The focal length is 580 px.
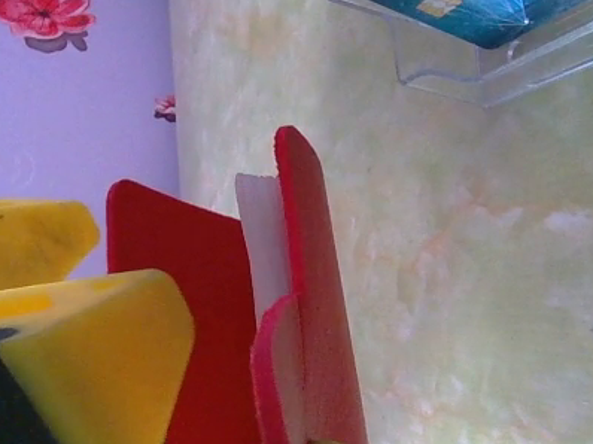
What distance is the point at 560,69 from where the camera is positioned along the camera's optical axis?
0.159 metres

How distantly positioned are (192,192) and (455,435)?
0.444 metres

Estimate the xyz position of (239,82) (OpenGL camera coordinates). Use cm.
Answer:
(-4.3, 10.3, -43.6)

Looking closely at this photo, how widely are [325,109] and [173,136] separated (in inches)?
19.56

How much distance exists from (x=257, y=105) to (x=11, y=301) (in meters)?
0.326

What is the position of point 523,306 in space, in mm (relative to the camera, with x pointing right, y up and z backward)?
(68, -25, -173)

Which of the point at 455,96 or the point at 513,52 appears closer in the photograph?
the point at 513,52

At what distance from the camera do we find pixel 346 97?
276 millimetres

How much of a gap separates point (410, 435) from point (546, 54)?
0.496ft

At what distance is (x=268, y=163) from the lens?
380 millimetres

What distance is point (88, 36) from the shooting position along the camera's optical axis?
2.411 feet

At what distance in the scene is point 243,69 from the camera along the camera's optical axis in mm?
427

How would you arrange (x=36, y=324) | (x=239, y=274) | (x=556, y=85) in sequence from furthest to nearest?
(x=556, y=85) > (x=239, y=274) > (x=36, y=324)

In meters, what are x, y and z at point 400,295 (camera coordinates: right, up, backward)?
(0.042, -0.030, -0.236)

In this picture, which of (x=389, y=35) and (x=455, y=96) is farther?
(x=389, y=35)

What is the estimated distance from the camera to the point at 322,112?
30.2cm

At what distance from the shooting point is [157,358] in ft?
0.318

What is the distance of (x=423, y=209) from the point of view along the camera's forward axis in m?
0.220

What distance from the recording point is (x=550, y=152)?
0.163 meters

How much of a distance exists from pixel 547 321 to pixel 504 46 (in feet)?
0.272

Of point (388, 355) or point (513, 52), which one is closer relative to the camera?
point (513, 52)

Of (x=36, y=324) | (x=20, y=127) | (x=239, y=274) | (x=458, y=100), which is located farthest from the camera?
(x=20, y=127)

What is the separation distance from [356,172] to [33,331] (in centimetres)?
20.6
